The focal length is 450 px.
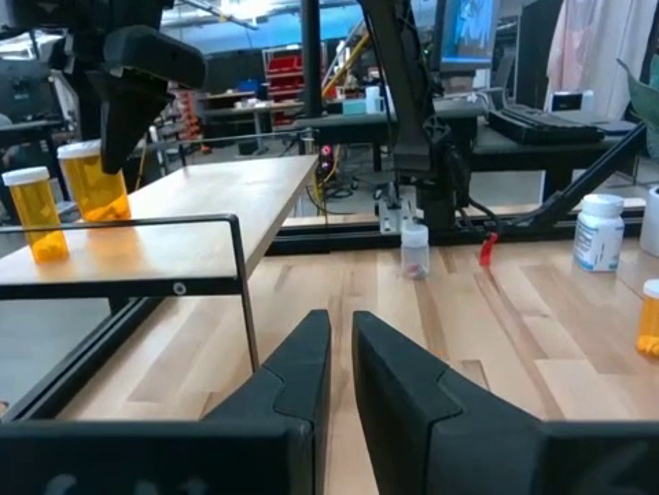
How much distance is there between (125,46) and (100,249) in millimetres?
138

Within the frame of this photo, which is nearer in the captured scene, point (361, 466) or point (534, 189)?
point (361, 466)

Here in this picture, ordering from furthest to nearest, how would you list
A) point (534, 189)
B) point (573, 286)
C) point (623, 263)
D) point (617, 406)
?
point (534, 189)
point (623, 263)
point (573, 286)
point (617, 406)

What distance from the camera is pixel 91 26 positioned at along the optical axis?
0.313 m

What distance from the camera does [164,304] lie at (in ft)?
1.776

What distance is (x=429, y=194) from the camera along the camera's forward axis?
640 mm

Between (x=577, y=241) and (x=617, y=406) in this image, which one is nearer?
(x=617, y=406)

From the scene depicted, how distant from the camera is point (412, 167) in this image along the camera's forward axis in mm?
598

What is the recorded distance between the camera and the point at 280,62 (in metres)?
4.488

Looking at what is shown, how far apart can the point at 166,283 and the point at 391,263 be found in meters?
0.400

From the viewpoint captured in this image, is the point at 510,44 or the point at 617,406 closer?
the point at 617,406

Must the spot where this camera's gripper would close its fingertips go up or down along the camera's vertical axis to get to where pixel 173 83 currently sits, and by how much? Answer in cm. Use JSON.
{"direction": "up", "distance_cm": 13.9}

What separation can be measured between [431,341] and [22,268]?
1.131ft

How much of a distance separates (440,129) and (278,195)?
0.292 meters

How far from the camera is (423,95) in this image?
574 mm

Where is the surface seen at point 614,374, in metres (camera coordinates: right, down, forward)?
(0.228, 0.102, 0.369)

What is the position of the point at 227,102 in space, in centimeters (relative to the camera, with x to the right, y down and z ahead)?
(-103.9, -146.3, 443.9)

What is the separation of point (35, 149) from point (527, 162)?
373.4 cm

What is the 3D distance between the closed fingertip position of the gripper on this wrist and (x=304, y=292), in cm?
44.1

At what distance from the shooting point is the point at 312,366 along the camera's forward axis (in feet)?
0.243

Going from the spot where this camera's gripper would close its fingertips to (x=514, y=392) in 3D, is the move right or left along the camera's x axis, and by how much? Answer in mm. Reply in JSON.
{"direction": "right", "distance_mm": 142}

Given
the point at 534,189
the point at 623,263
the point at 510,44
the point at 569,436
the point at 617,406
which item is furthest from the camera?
the point at 510,44

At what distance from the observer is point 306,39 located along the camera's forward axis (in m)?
1.096

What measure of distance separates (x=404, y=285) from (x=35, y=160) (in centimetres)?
383.3

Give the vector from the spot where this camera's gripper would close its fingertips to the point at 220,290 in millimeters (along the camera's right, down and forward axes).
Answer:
(-64, 4, 137)

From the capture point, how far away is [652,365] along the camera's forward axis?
377mm

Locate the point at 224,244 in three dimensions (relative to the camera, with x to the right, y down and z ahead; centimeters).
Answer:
(-7.1, -0.2, 29.6)
